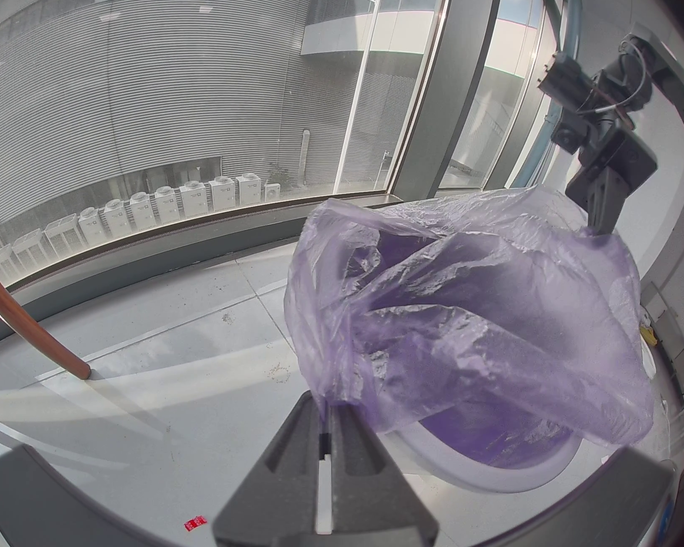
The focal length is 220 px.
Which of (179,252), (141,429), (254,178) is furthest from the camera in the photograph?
(254,178)

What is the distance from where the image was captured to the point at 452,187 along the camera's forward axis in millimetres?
1266

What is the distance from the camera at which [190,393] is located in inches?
8.57

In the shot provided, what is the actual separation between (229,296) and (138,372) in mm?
193

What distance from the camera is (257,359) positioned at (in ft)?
0.933

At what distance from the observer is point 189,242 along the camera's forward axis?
1.146 ft

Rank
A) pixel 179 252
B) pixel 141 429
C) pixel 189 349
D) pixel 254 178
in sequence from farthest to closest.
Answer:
pixel 254 178 → pixel 179 252 → pixel 189 349 → pixel 141 429

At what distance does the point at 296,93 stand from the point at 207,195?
291mm

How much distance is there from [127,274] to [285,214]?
360 millimetres

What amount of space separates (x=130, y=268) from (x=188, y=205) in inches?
6.83

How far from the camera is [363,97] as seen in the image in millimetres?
494

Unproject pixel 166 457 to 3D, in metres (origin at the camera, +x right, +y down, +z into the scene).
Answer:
(-0.197, 0.214, 0.151)

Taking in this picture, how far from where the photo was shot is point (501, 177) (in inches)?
64.09

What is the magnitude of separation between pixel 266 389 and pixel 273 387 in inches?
0.42

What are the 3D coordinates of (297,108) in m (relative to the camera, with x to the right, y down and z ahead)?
(-0.088, -0.367, 0.407)

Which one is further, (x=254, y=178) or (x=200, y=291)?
(x=254, y=178)

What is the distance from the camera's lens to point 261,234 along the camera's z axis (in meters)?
0.453

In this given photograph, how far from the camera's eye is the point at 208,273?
1.228 feet

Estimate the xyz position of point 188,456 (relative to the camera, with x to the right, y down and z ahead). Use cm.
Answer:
(-17.1, 21.2, 16.3)

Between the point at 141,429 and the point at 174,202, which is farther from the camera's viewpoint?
the point at 174,202

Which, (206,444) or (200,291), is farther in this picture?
(200,291)

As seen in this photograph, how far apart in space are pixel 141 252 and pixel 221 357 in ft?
0.830

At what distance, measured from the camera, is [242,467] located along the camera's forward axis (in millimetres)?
177
